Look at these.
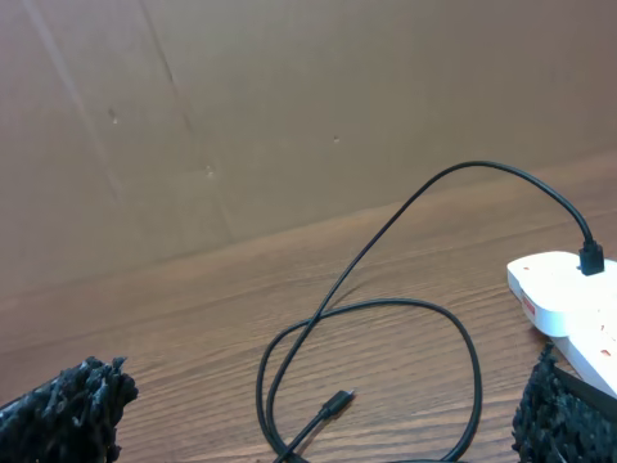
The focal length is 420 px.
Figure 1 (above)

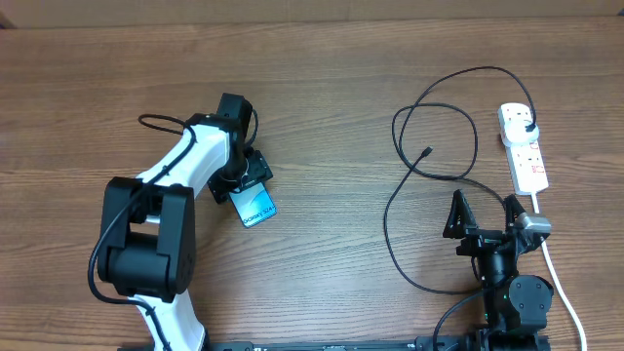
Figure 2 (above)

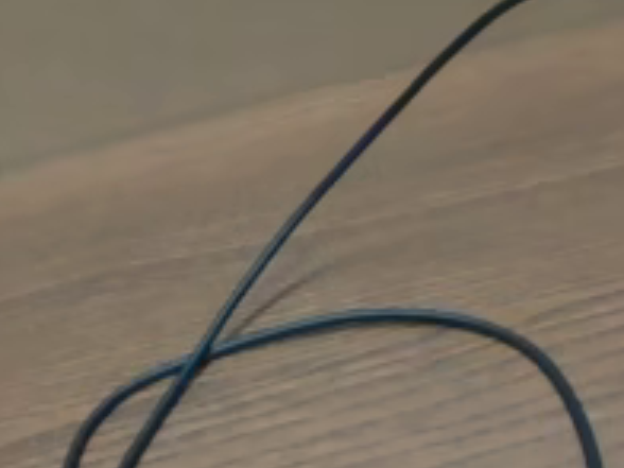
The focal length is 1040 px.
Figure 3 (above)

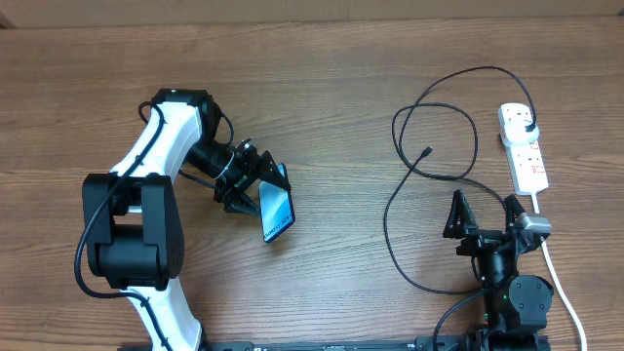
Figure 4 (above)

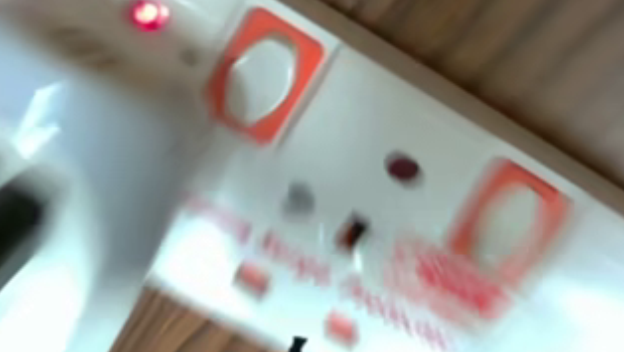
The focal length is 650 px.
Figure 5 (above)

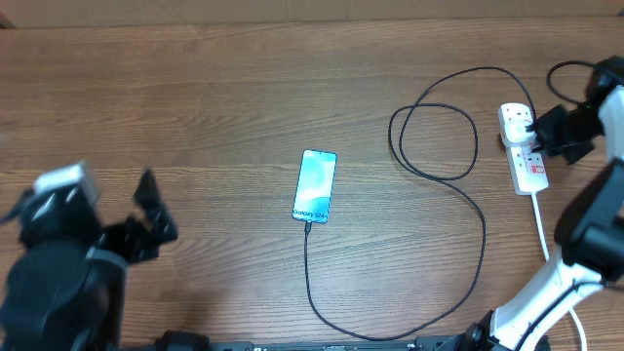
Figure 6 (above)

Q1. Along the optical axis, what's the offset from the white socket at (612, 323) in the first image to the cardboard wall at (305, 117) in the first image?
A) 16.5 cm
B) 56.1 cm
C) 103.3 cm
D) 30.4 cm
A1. D

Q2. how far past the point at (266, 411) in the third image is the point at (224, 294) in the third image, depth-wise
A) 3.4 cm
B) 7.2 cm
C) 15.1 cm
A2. B

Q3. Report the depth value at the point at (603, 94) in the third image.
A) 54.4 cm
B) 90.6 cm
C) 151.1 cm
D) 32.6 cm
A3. A

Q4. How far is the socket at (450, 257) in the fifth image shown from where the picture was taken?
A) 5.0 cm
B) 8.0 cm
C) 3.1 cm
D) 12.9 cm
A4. D

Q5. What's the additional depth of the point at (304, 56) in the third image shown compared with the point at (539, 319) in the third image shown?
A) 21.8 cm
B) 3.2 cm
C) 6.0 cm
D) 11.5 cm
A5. A

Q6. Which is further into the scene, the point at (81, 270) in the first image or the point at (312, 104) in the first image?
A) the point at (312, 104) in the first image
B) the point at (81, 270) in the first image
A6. B

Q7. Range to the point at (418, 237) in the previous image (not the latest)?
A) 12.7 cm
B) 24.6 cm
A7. A

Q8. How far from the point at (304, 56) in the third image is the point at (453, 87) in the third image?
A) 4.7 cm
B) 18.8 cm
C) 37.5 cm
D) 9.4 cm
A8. D

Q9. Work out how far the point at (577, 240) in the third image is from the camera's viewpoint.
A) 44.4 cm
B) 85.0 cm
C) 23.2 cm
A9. A

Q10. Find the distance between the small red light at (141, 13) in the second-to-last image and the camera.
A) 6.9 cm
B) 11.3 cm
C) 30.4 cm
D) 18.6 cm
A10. B

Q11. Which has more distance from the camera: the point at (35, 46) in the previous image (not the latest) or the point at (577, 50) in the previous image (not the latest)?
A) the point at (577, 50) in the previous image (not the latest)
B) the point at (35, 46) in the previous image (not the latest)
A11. A

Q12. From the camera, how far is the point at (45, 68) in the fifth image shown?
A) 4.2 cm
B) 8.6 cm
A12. B

